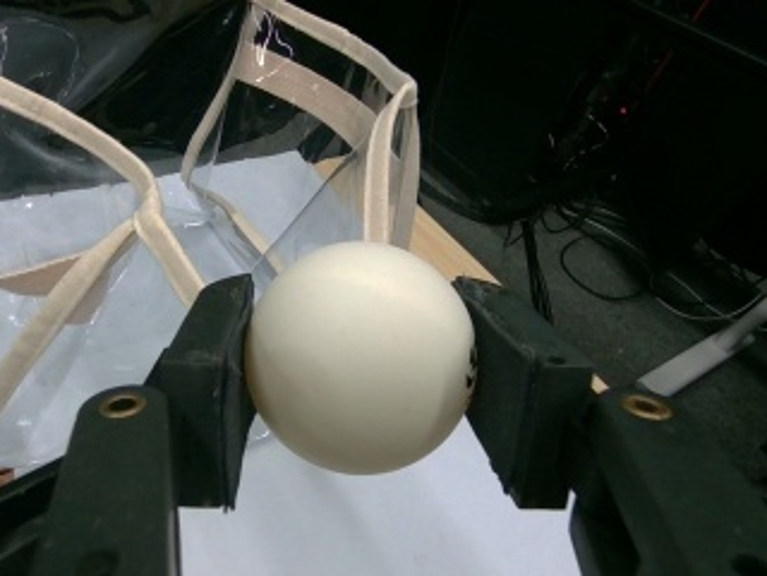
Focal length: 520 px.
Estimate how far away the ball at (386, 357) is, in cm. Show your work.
Physical size ~ 3.6 cm
Edge pixels: (250, 357), (470, 357)
Size in pixels = 470 - 250 = 220 px
Depth = focal length * physical size / size in pixels = 520 * 3.6 / 220 = 8.5 cm
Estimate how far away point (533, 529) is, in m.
0.31
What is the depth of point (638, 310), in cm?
146.3
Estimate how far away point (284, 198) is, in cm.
49.2
